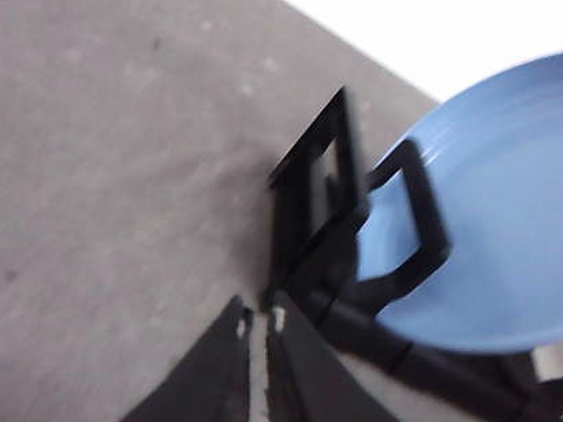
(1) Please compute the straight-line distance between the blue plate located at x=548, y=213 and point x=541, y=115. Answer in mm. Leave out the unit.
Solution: 79
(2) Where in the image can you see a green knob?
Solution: green knob not found
